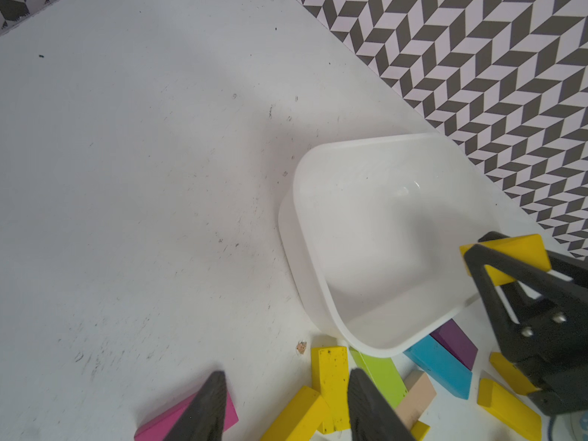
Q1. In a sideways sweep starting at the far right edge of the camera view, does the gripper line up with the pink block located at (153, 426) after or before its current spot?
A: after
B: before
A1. A

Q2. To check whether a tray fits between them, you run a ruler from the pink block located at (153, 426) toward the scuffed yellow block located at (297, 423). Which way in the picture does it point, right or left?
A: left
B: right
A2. B

